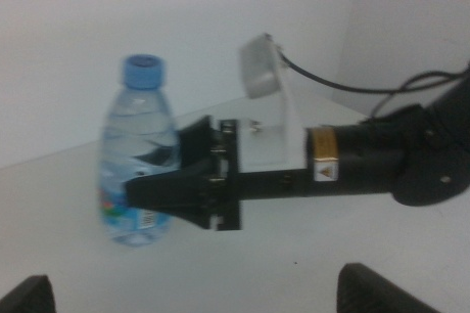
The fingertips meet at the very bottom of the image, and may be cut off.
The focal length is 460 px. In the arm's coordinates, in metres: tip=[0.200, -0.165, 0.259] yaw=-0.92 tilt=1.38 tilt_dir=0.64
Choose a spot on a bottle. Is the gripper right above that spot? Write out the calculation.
Bottle: pixel (135, 163)
Where the gripper would land: below the image
Gap right in the image: about -0.036 m
Gap up in the image: about 0.220 m
Image right, in the arm's axes = (cos(yaw), sin(yaw)) = (cos(-0.92), sin(-0.92)) = (0.606, -0.796)
Image up, in the arm's axes = (-sin(yaw), cos(yaw)) = (0.796, 0.606)
Move = gap right * image right + gap up * image up = -0.036 * (0.606, -0.796) + 0.220 * (0.796, 0.606) = (0.153, 0.162) m
Goal = tip + move = (0.200, -0.165) + (0.153, 0.162) = (0.353, -0.003) m
Length of the move = sqrt(0.153^2 + 0.162^2) = 0.223 m
Lined up (within 0.02 m)? 0.223 >= 0.02, so no
